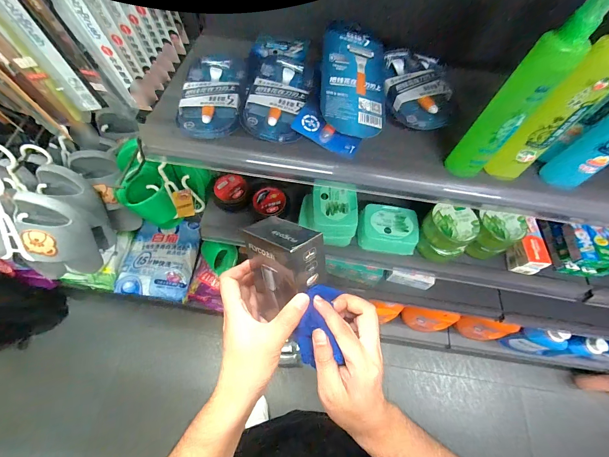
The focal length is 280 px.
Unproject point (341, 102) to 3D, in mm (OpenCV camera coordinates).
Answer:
(50, -172, 383)

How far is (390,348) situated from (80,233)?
3.971 feet

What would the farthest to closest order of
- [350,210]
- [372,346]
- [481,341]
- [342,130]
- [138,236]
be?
1. [138,236]
2. [481,341]
3. [350,210]
4. [342,130]
5. [372,346]

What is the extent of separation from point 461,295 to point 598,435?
3.366 ft

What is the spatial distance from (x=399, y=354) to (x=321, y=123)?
1188mm

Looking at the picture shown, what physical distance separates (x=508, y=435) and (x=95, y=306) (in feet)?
6.40

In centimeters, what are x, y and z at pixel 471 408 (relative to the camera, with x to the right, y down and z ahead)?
(71.8, 77.3, 120.2)

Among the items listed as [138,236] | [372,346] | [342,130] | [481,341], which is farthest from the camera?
[138,236]

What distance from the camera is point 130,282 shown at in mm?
1196

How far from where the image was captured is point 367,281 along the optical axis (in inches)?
36.22

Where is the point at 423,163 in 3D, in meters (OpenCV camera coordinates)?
(0.175, -0.096, 0.412)

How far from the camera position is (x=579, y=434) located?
120.2cm

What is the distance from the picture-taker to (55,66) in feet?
1.26

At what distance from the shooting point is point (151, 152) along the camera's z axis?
41.3cm

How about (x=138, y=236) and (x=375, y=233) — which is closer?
(x=375, y=233)

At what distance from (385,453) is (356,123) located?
381 mm

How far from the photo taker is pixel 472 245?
0.62 m

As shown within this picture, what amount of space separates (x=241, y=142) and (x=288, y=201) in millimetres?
257

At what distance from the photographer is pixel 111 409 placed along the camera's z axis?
1.24 m

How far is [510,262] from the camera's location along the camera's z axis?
645 mm

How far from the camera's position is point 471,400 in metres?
1.22

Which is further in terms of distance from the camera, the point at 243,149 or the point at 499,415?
the point at 499,415

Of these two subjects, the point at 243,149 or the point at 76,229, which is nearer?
the point at 243,149
